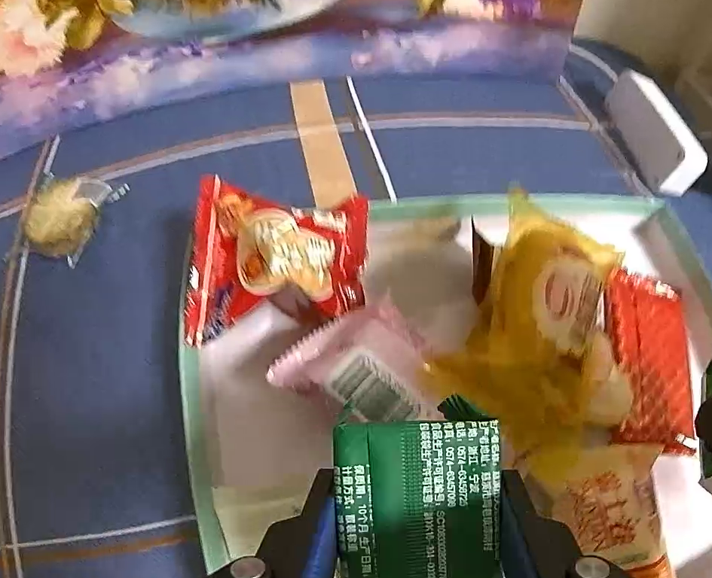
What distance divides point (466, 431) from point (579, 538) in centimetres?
9.6

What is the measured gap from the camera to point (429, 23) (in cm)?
31.8

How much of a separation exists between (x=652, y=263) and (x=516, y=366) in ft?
0.586

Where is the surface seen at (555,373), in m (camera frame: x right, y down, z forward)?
(0.073, 0.030, 0.156)

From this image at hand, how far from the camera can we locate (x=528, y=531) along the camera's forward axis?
8.3 centimetres

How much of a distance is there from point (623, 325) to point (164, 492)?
249 mm

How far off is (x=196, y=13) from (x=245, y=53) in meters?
0.051

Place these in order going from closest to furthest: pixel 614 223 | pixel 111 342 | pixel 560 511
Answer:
pixel 560 511
pixel 111 342
pixel 614 223

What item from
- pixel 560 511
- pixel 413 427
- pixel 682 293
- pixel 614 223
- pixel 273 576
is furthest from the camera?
pixel 614 223

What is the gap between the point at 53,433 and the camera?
0.189m

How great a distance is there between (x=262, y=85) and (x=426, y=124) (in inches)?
5.09

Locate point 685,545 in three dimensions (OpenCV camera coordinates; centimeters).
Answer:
(17.1, 12.9, 16.8)

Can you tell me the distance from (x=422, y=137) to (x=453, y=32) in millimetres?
108

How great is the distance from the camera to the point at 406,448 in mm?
106

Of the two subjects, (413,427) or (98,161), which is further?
(98,161)

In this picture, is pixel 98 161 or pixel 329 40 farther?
pixel 329 40

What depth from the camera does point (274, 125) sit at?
0.306 meters

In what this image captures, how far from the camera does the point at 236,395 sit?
7.95 inches

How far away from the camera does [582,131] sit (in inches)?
13.33

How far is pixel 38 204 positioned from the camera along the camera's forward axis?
0.238m

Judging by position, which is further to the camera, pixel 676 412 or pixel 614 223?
pixel 614 223

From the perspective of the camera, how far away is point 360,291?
0.218 m

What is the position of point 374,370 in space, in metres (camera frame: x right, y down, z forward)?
(0.007, 0.030, 0.170)
